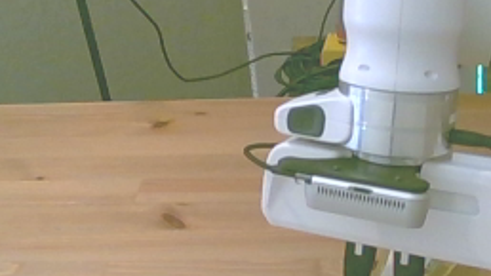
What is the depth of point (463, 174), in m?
0.521
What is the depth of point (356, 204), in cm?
55.8
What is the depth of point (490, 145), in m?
0.524
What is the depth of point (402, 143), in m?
0.510
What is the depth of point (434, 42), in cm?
49.6
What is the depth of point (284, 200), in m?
0.581
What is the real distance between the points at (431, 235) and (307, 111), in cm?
12.7
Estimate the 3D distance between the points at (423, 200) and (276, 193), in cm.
11.6
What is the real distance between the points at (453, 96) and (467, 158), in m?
0.046
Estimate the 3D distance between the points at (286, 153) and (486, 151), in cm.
14.8
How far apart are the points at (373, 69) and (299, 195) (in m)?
0.125
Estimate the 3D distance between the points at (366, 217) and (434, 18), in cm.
15.9
